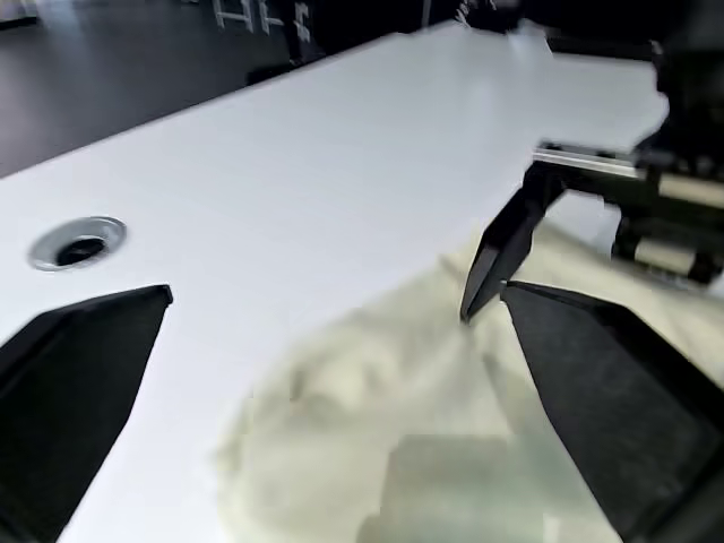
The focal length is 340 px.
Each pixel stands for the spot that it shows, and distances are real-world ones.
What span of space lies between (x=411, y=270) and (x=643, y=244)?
12.2 centimetres

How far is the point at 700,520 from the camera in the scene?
1.63 inches

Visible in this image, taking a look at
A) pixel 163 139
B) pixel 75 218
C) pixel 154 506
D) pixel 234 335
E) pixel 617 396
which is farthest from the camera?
pixel 163 139

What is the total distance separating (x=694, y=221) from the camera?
0.147m

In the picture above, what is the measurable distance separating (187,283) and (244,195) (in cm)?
11.2

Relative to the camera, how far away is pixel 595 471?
2.42 inches

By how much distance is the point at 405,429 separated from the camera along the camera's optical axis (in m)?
0.151

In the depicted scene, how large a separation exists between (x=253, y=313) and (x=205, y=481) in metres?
0.090

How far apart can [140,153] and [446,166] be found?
1.034 ft

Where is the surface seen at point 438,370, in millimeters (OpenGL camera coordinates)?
(39, -42, -171)

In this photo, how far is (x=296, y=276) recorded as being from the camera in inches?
8.87

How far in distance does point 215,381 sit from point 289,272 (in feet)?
0.279

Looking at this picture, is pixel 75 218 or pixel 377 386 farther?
pixel 75 218

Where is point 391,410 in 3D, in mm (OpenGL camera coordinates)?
(14, -57, -157)

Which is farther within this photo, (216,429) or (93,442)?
(216,429)

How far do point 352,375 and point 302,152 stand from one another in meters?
0.277

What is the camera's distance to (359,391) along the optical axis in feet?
0.538

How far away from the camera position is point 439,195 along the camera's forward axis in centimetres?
30.1

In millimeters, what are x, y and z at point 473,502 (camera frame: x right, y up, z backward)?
(43, -82, -130)

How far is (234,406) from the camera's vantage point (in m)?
0.160

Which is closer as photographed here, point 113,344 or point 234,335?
point 113,344

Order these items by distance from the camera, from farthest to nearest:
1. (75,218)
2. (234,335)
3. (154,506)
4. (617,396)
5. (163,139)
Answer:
1. (163,139)
2. (75,218)
3. (234,335)
4. (154,506)
5. (617,396)

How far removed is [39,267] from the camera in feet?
0.765
